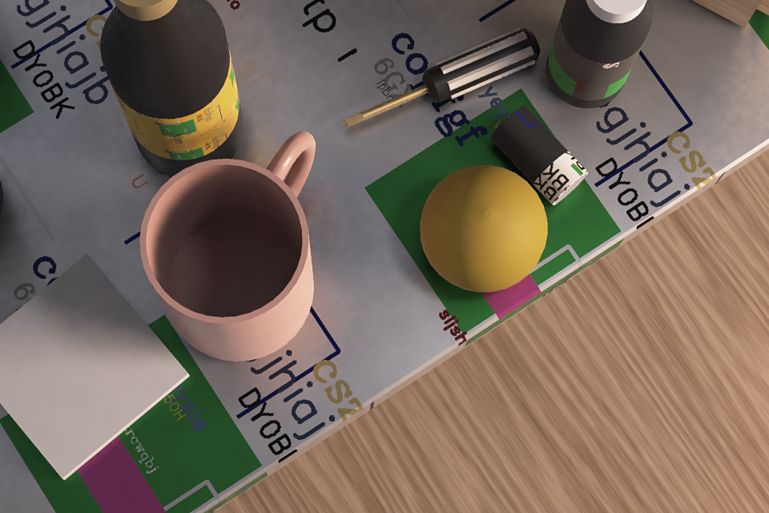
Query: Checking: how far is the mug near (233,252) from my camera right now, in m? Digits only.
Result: 0.999
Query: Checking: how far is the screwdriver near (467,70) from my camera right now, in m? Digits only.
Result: 1.007
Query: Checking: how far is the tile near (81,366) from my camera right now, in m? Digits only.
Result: 0.980
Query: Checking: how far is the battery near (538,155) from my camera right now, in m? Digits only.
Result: 0.991
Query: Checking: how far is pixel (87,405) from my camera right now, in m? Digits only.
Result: 0.975
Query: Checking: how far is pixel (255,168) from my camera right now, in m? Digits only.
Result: 0.896
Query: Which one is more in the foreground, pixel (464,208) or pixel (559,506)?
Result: pixel (464,208)
